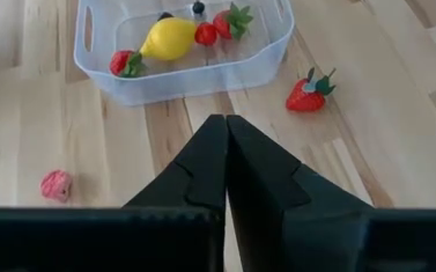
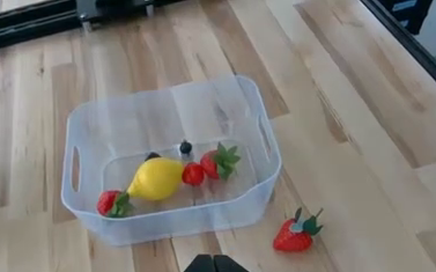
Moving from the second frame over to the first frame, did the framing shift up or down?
Down.
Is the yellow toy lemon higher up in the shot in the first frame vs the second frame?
Yes.
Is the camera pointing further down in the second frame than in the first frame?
No.
